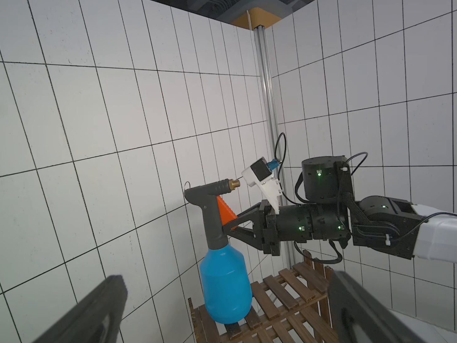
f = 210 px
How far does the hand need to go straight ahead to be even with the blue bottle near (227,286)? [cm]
17.3 centimetres along the approach axis.
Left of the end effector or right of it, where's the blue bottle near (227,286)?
Easy: right.
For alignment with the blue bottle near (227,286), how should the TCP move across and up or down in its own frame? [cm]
It's 1.9 centimetres right and 25.7 centimetres down.
